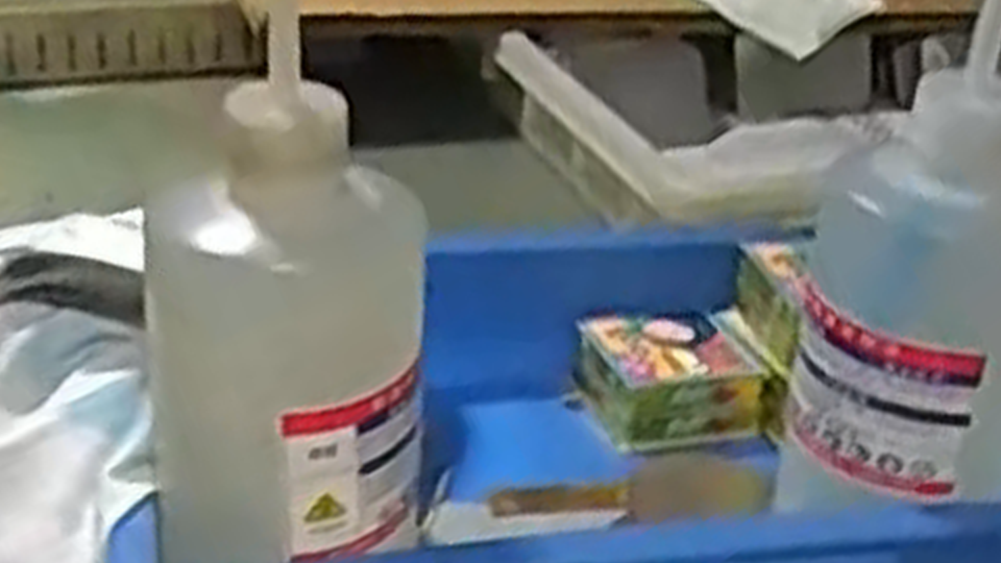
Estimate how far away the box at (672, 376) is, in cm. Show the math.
Opposite edges: (575, 383), (769, 383)
Real span ≈ 7.1 cm
Span in pixels = 769 - 575 = 194 px
Focal length ≈ 1670 px
Depth = focal length · real span / span in pixels = 1670 · 7.1 / 194 = 61.1 cm
